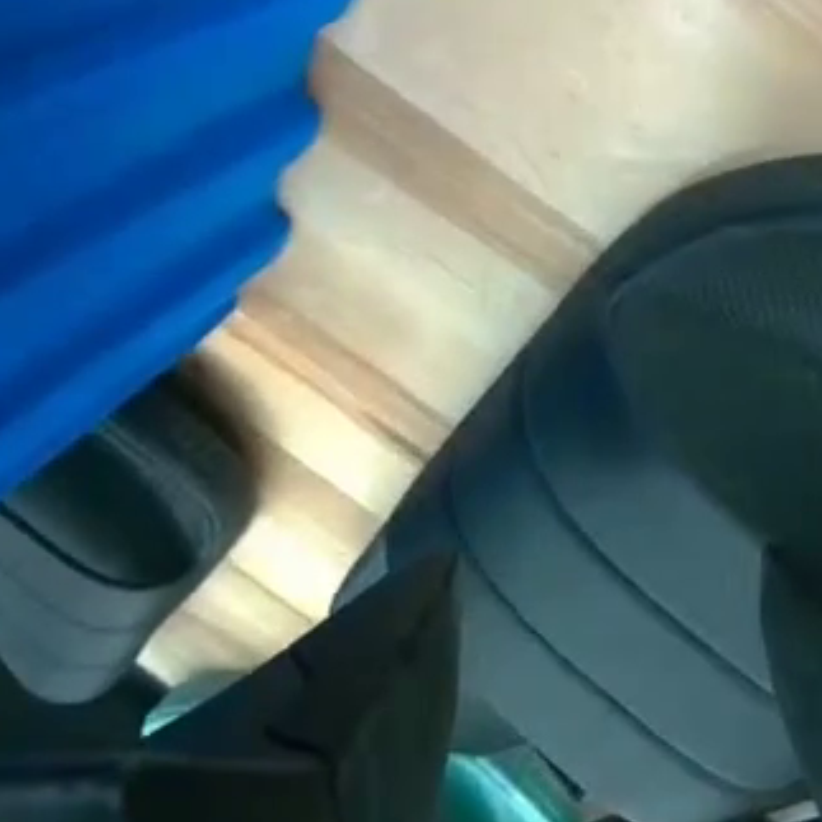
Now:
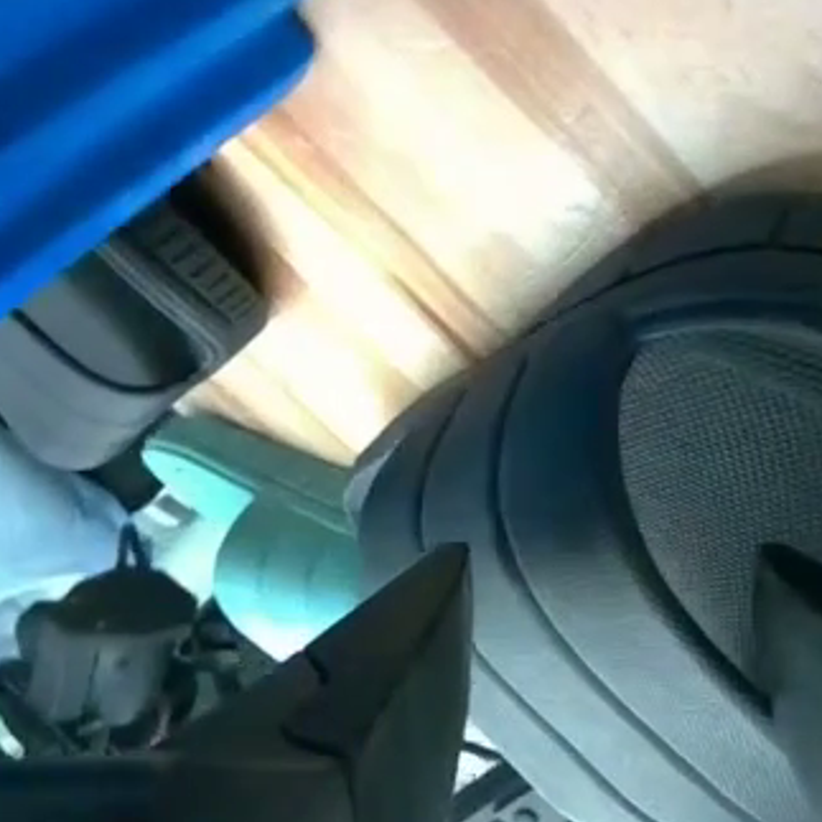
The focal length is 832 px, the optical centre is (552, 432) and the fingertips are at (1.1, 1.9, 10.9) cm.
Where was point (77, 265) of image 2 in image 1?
[74, 453]
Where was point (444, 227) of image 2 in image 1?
[402, 346]
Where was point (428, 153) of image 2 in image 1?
[386, 284]
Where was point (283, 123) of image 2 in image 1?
[267, 302]
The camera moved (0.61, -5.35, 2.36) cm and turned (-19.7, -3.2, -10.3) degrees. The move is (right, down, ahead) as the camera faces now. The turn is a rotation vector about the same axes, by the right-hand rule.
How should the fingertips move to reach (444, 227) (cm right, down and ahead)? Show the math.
Match in image 1: (402, 346)
Lens distortion: small
Corrected for the turn = (402, 346) rotated by (19.7, 3.2, 10.3) degrees = (483, 12)
Shift in y = 12 - 227 = -215 px
Pixels from centre = 12 - 432 = -420 px
Depth = (focal length × move down - pixels from centre × move ahead) / shift = (832 × (-5.35) - (-420) × 2.36) / (-215) = (-4451.2 - (-991.2)) / (-215) = -3460 / (-215) = 16.1 cm
Right of the camera = (x - centre x) × depth / focal length = (444 - 552) × 16.1 / 832 = -2.1 cm
Down from the camera = (y - centre y) × depth / focal length = (227 - 432) × 16.1 / 832 = -4.0 cm
From the fingertips = (right, down, depth) - fingertips = (-2.1, -4.0, 16.1) - (1.1, 1.9, 10.9) = (-3.2, -5.9, 5.2) cm
Between the fingers? no
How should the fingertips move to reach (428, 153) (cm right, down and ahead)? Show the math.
Match in image 1: (386, 284)
Lens distortion: small
Corrected for the turn = (386, 284) rotated by (19.7, 3.2, 10.3) degrees = (475, -68)
Shift in y = -68 - 153 = -221 px
Pixels from centre = -68 - 432 = -500 px
Depth = (focal length × move down - pixels from centre × move ahead) / shift = (832 × (-5.35) - (-500) × 2.36) / (-221) = (-4451.2 - (-1180)) / (-221) = -3271.2 / (-221) = 14.8 cm
Right of the camera = (x - centre x) × depth / focal length = (428 - 552) × 14.8 / 832 = -2.2 cm
Down from the camera = (y - centre y) × depth / focal length = (153 - 432) × 14.8 / 832 = -5.0 cm
From the fingertips = (right, down, depth) - fingertips = (-2.2, -5.0, 14.8) - (1.1, 1.9, 10.9) = (-3.3, -6.9, 3.9) cm
Between the fingers? no
